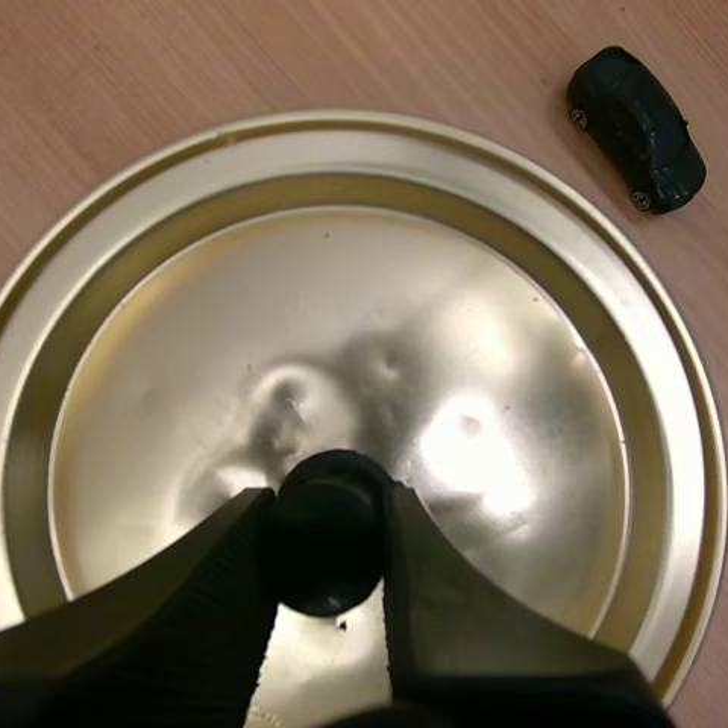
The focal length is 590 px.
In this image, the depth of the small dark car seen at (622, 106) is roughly 22.4 cm.
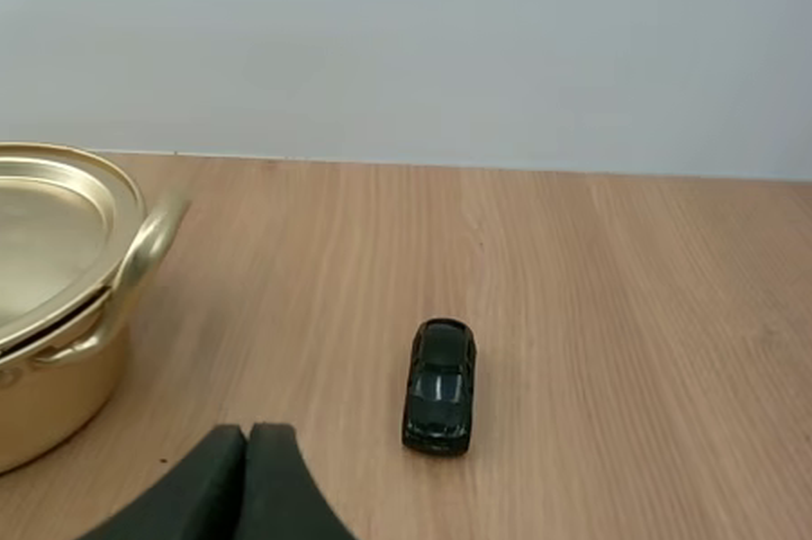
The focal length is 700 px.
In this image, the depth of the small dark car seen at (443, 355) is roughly 29.6 cm.
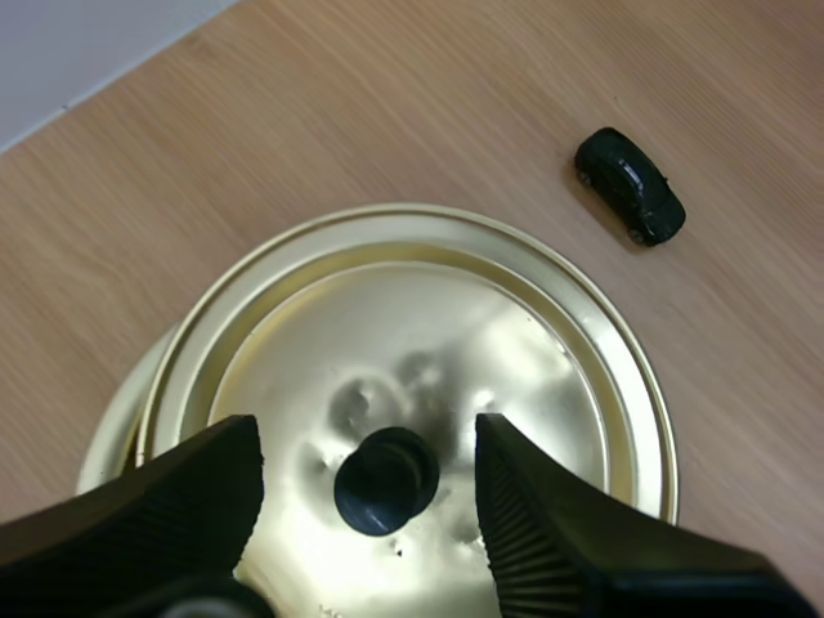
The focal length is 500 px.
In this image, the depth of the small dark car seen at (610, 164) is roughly 25.7 cm.
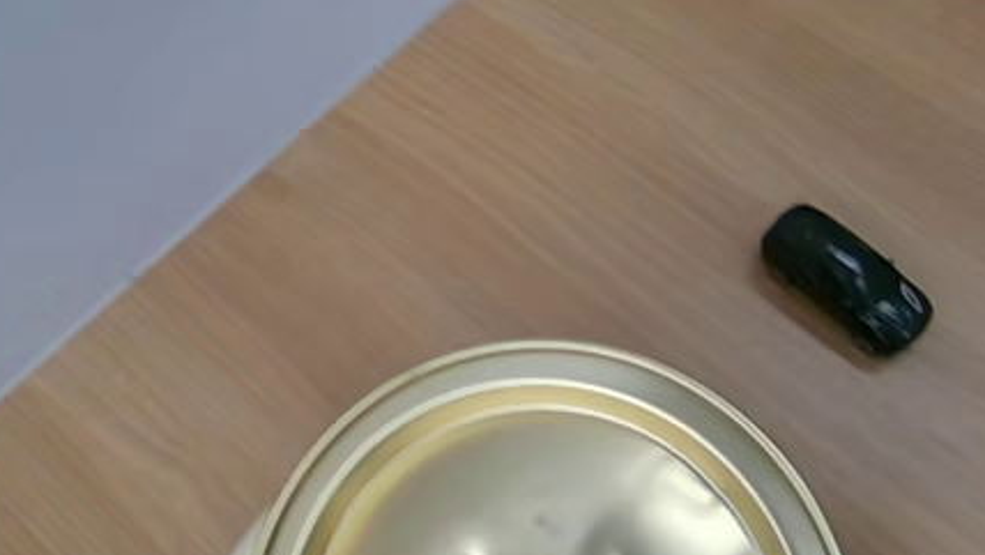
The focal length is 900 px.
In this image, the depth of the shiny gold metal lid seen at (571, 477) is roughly 25.8 cm.
